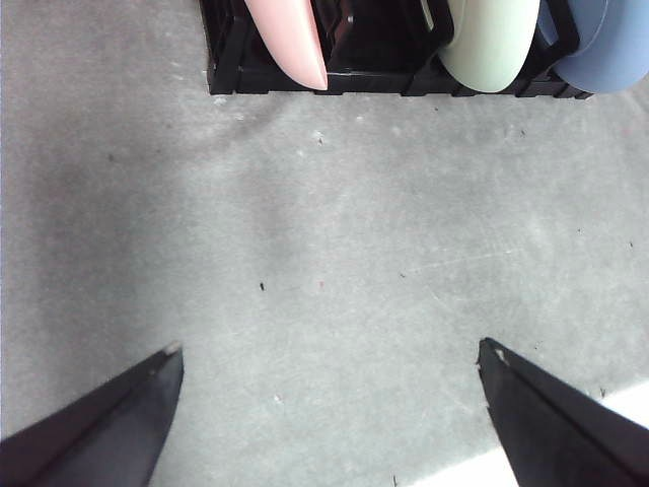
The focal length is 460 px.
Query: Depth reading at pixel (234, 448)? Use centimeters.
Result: roughly 28.0 cm
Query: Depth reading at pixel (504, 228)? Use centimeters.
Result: roughly 40.8 cm
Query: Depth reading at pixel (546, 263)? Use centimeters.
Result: roughly 41.8 cm
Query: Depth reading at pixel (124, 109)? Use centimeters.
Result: roughly 29.9 cm
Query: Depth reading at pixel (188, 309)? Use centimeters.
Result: roughly 28.7 cm
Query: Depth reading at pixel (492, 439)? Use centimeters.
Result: roughly 35.3 cm
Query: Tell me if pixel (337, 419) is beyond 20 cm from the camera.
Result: yes
